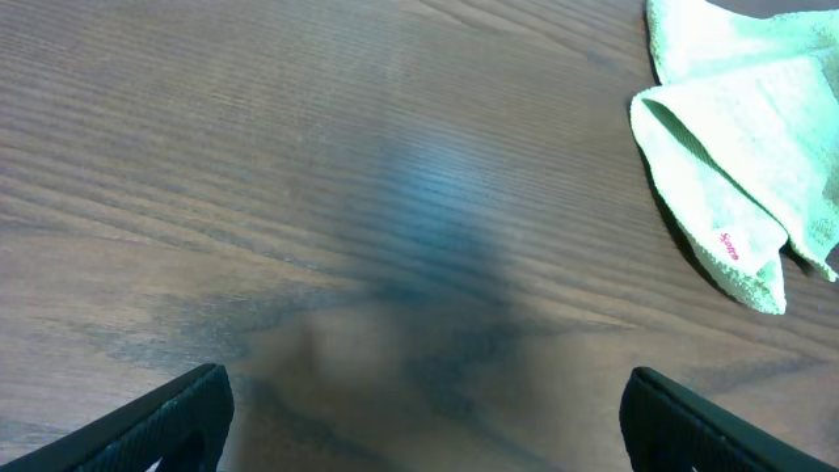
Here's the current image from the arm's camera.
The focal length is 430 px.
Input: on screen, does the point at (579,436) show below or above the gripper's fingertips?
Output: below
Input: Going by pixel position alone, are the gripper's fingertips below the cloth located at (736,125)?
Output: yes
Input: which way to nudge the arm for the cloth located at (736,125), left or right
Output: right
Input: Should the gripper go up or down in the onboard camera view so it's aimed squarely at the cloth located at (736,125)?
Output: up
